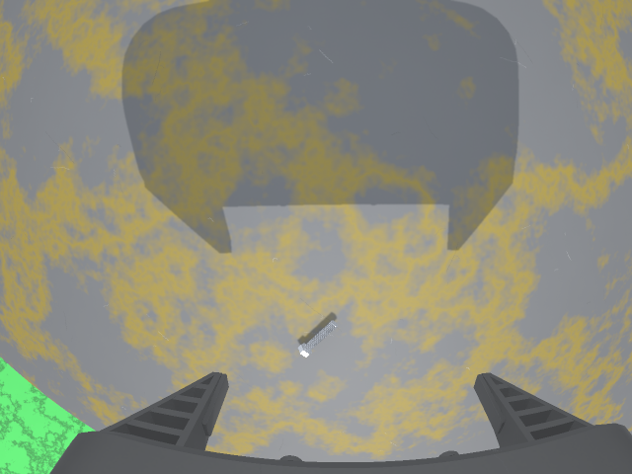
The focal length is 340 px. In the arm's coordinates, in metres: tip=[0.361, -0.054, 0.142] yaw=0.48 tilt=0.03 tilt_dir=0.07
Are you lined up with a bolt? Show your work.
Bolt: pixel (317, 339)
Spot straight below the gripper: (346, 318)
Error right in the picture ≈ -0.014 m
Error up in the picture ≈ -0.008 m
Picture right, in the arm's axes = (cos(yaw), sin(yaw)) = (cos(0.48), sin(0.48)) = (0.887, 0.462)
Picture up, in the arm's axes = (-sin(yaw), cos(yaw)) = (-0.462, 0.887)
Move = error right × picture right + error up × picture up = -0.014 × (0.887, 0.462) + (-0.008) × (-0.462, 0.887) = (-0.009, -0.014) m
New position = tip + move = (0.361, -0.054) + (-0.009, -0.014) = (0.352, -0.068) m
Distance to move = √((-0.009)² + (-0.014)²) = 0.017 m
Lined up (within 0.02 m)? 0.017 < 0.02, so yes
